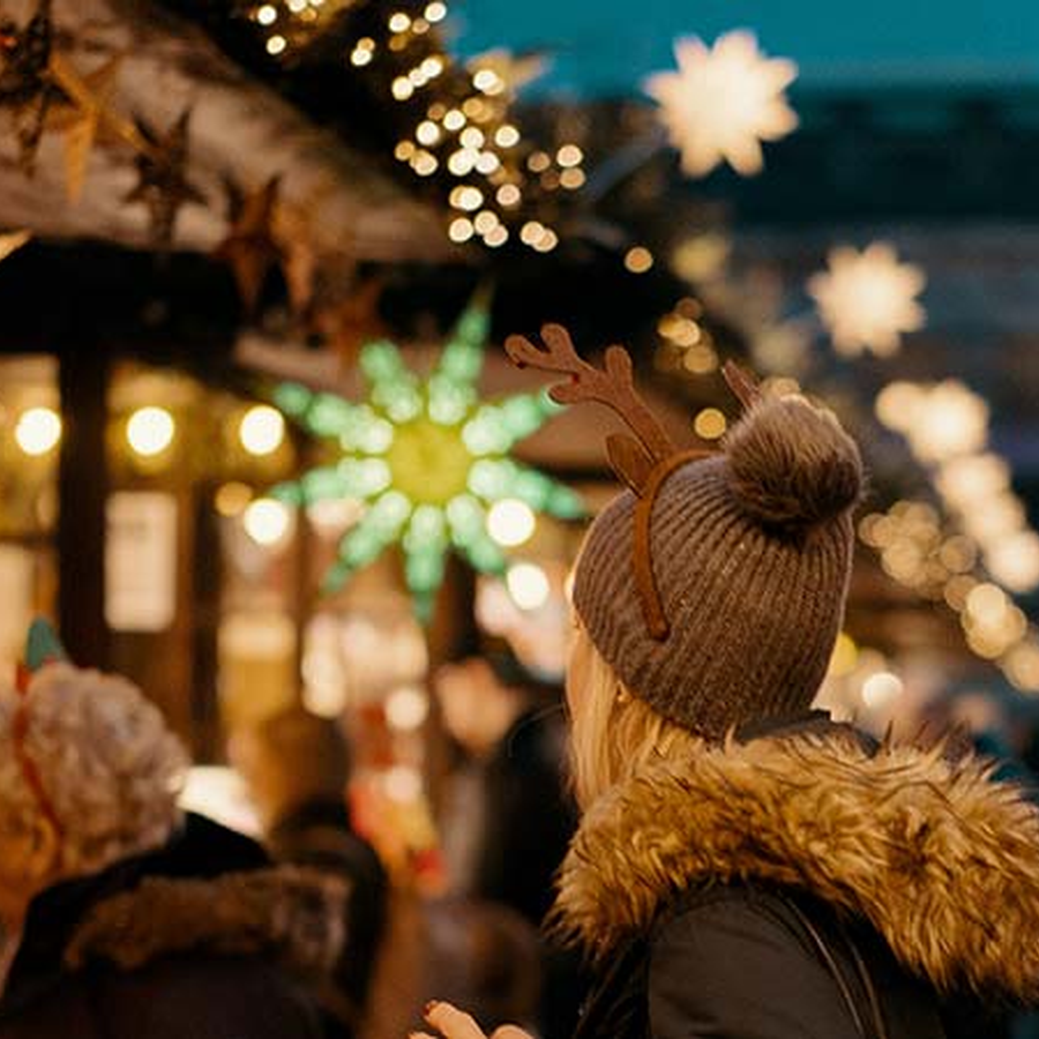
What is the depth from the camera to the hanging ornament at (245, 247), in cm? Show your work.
Opposite edges: (247, 191), (251, 317)
Real span across the view ≈ 27.6 cm
Span in the image = √((251 − 247)² + (317 − 191)²) = 126 px
Focal length ≈ 3410 px
Distance from the camera = focal length × real span ÷ span in the image = 3410 × 27.6 ÷ 126 = 747.0 cm
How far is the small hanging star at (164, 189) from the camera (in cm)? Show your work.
Opposite edges: (144, 119), (162, 252)
Real span across the view ≈ 26.6 cm
Span in the image = √((162 − 144)² + (252 − 119)²) = 134 px
Distance from the camera = focal length × real span ÷ span in the image = 3410 × 26.6 ÷ 134 = 676.9 cm
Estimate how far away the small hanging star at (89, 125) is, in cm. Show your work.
Opposite edges: (56, 54), (77, 198)
Real span across the view ≈ 25.0 cm
Span in the image = √((77 − 56)² + (198 − 54)²) = 146 px
Distance from the camera = focal length × real span ÷ span in the image = 3410 × 25.0 ÷ 146 = 583.9 cm
